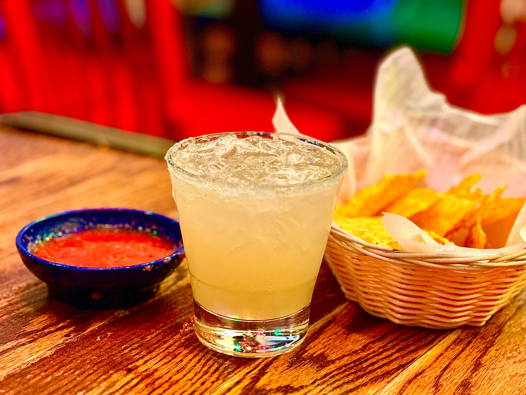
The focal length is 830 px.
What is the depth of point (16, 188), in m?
0.686
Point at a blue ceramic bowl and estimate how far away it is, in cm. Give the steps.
Pixel: (100, 278)
Edge pixels: (21, 256), (182, 259)
Size in the image = sqrt((182 - 21)^2 + (259 - 256)^2) = 161 px
Physical size ≈ 9.3 cm
Distance = focal length * physical size / size in the image = 830 * 9.3 / 161 = 47.9 cm
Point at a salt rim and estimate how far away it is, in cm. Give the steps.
Pixel: (259, 186)
Edge pixels: (168, 167), (347, 162)
Size in the image = sqrt((347 - 168)^2 + (167 - 162)^2) = 179 px
Physical size ≈ 9.1 cm
Distance = focal length * physical size / size in the image = 830 * 9.1 / 179 = 42.2 cm
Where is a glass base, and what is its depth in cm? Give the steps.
Pixel: (250, 333)
Edge pixels: (195, 331), (304, 335)
Size in the image = sqrt((304 - 195)^2 + (335 - 331)^2) = 109 px
Physical size ≈ 5.9 cm
Distance = focal length * physical size / size in the image = 830 * 5.9 / 109 = 44.9 cm
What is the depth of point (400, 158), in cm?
65.5
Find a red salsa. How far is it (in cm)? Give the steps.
Pixel: (105, 248)
Edge pixels: (31, 251), (174, 246)
Size in the image = sqrt((174 - 31)^2 + (251 - 246)^2) = 143 px
Physical size ≈ 8.8 cm
Distance = focal length * physical size / size in the image = 830 * 8.8 / 143 = 51.1 cm
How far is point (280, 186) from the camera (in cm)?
40.8
